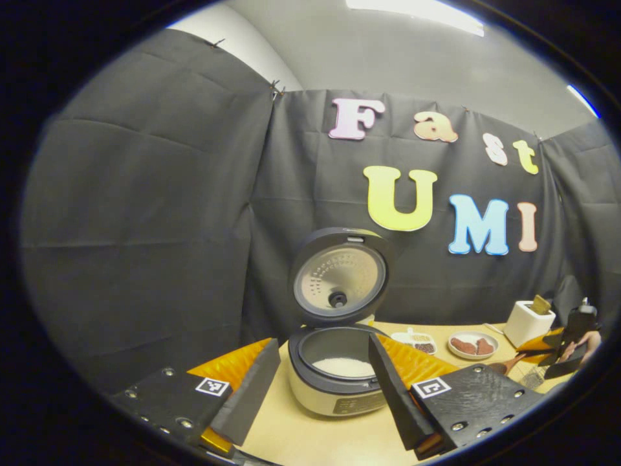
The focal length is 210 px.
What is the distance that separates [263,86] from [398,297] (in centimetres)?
155.6

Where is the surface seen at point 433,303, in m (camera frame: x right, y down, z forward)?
(0.573, 0.383, 0.799)

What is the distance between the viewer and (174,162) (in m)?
0.60

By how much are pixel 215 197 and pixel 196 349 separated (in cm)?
72.3

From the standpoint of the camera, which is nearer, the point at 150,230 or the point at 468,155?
the point at 150,230

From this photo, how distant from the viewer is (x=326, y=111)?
38.63 inches

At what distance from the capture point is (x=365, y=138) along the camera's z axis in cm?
92.6

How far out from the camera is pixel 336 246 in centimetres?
40.4

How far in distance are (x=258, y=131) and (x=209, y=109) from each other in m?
0.35

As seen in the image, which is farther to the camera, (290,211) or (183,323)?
(290,211)

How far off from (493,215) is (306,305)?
3.316ft

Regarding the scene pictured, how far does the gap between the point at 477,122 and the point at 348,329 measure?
144.2cm

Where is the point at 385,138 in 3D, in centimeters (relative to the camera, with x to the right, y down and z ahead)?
(37.5, -55.1, 90.5)

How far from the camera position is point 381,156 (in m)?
0.90

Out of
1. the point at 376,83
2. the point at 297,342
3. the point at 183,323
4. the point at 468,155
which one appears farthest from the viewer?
the point at 376,83

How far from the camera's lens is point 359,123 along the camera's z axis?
948mm

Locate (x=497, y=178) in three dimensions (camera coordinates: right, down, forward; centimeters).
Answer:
(100.4, -34.4, 73.5)

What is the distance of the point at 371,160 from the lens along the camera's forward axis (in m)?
0.91

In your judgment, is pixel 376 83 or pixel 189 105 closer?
pixel 189 105

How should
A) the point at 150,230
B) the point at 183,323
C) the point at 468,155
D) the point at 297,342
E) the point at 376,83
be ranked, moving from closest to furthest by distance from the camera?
the point at 297,342 < the point at 150,230 < the point at 183,323 < the point at 468,155 < the point at 376,83

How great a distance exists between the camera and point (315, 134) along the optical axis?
0.97 metres

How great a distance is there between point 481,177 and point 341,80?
2.47 m

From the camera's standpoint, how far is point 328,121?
97.2cm
